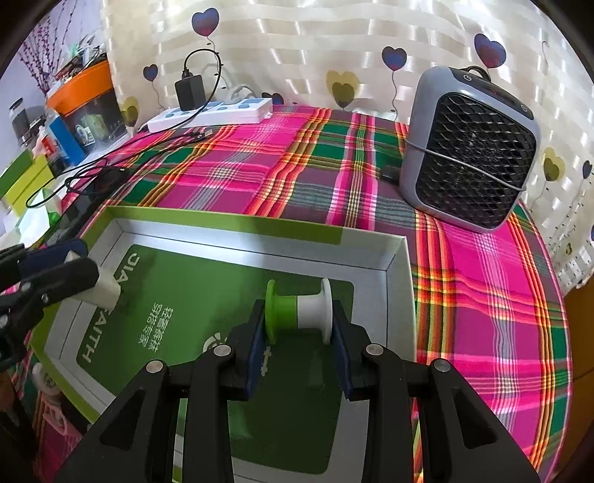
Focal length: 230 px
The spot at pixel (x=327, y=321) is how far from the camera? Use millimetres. 97 mm
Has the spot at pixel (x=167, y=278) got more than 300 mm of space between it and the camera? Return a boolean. false
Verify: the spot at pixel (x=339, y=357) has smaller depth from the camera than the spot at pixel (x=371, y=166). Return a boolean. true
